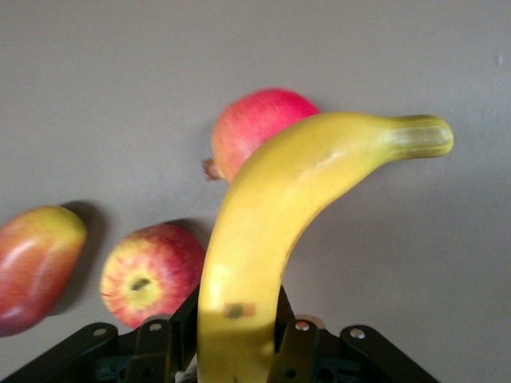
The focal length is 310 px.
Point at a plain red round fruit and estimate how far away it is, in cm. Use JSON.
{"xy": [256, 132], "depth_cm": 17.7}
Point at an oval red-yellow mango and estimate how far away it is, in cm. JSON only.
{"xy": [36, 262], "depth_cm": 22.3}
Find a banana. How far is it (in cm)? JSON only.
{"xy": [271, 215], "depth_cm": 11.8}
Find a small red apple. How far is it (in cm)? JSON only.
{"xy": [152, 276], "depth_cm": 19.9}
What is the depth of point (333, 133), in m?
0.124
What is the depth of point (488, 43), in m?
0.224
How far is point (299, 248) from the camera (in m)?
0.251
